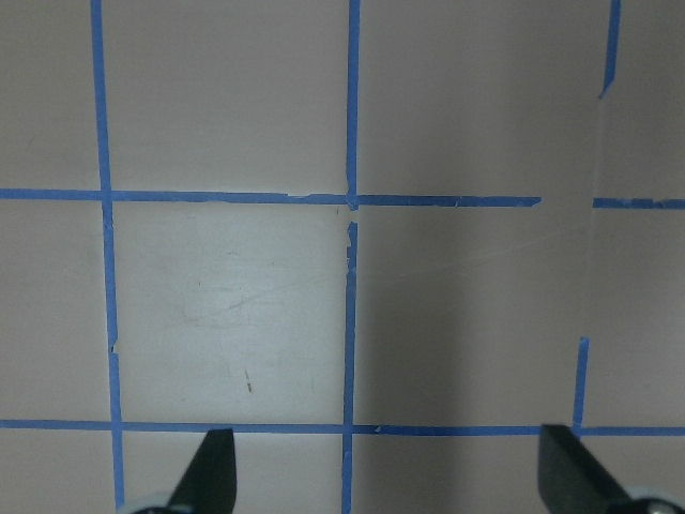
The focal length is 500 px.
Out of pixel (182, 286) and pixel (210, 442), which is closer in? Pixel (210, 442).
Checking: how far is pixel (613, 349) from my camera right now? 51.0 centimeters.
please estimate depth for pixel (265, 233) 48.9 centimeters.
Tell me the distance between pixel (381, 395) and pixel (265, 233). 20.4 centimeters.
